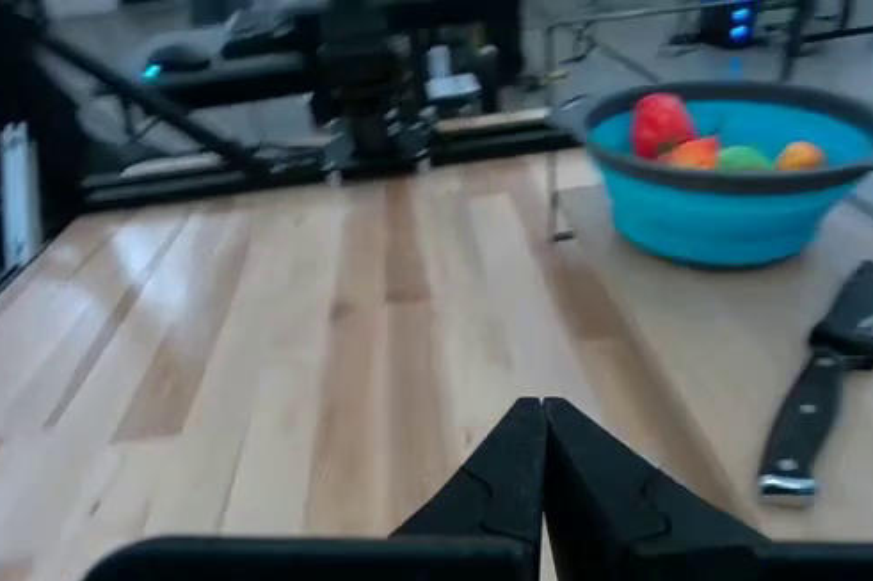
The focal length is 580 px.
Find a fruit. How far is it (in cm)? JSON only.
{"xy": [662, 121], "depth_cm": 42.5}
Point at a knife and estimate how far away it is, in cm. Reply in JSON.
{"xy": [852, 329], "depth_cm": 30.1}
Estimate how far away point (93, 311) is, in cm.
49.8
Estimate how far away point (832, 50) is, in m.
3.840
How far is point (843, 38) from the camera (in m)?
4.036
